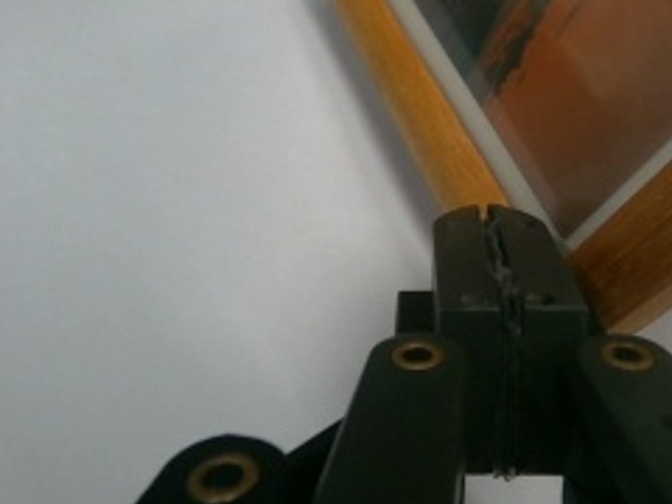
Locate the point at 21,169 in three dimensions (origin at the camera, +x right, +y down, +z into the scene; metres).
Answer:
(-0.068, -0.018, 0.145)

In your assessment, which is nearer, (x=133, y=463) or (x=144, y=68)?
(x=133, y=463)

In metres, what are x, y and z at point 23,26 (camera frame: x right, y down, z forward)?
(-0.078, -0.058, 0.166)

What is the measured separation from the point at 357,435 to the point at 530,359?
0.025 m

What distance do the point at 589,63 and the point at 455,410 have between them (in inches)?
2.50

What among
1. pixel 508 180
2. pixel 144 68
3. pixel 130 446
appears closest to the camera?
pixel 508 180

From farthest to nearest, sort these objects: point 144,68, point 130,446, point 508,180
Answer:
point 144,68 → point 130,446 → point 508,180

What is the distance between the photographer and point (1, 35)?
165mm

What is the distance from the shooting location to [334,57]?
15.6 centimetres

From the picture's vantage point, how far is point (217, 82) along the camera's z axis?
0.155m

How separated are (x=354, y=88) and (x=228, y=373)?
0.246 feet

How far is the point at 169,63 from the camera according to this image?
6.22 inches

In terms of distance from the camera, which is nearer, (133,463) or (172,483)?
(172,483)

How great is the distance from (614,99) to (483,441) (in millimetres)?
56

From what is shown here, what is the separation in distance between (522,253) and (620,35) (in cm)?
3.9

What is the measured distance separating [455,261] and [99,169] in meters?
0.095

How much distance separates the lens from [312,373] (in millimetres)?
119

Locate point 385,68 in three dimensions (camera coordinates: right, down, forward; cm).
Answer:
(1.1, -4.0, 13.1)

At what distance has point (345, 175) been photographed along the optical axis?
0.140 meters

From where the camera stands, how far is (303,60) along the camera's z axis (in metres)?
0.156

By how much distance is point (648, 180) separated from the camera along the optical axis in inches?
3.31

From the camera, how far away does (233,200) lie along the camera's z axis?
0.454 ft
